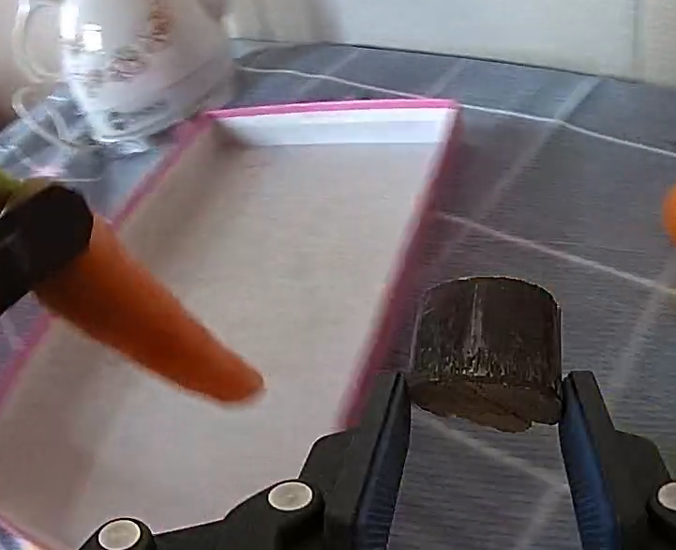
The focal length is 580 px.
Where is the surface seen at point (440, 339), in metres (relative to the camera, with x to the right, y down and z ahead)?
(0.021, 0.013, 0.117)

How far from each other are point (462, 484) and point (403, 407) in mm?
104

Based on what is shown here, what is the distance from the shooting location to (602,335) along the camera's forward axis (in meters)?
0.223

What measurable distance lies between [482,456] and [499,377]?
0.110 metres

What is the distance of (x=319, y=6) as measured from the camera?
20.33 inches

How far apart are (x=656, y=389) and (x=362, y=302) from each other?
0.456ft

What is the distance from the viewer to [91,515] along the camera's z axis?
228mm

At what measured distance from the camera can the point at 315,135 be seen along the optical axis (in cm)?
38.4

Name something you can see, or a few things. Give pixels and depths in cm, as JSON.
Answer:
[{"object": "rough dark-brown cylindrical chunk", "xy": [485, 351], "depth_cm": 11.0}]

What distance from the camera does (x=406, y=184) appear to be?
330mm

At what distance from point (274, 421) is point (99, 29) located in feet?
1.133

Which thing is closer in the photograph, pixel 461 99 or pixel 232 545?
pixel 232 545

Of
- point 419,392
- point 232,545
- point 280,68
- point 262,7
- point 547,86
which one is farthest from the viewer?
point 262,7

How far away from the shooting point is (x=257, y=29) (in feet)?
1.953

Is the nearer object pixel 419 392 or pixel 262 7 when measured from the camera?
pixel 419 392

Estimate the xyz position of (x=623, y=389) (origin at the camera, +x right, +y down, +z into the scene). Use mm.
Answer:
(109, 47, 203)

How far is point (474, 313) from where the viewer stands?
11.6cm

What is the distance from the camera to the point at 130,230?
35.1 centimetres
